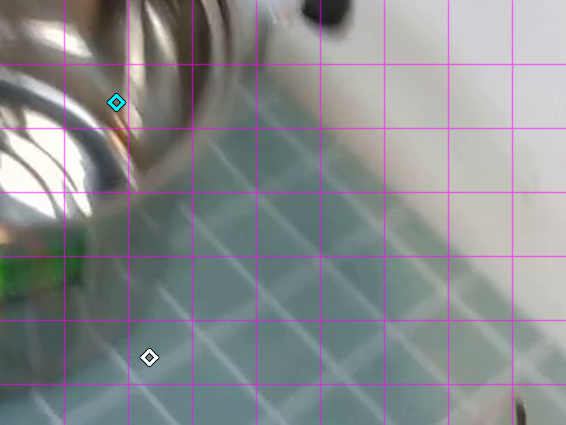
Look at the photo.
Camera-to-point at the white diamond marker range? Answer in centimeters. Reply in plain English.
It's about 46.2 centimeters away.
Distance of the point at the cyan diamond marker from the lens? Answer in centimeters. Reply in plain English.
About 52.0 centimeters from the camera.
